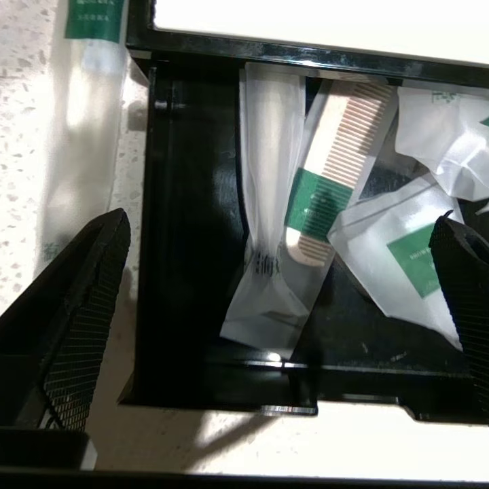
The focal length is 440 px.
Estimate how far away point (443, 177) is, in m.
0.201
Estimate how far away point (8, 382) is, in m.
0.071
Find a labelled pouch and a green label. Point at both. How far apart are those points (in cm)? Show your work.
Labelled pouch: pixel (381, 229), depth ≈ 20.0 cm
Green label: pixel (411, 252), depth ≈ 19.4 cm
Offset across the image ≈ 1.5 cm
Depth offset = 20.0 − 19.4 = 0.6 cm
Distance = √(offset across the image² + depth offset²) = √(1.5² + 0.6²) = 1.6 cm
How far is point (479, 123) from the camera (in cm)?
18.8
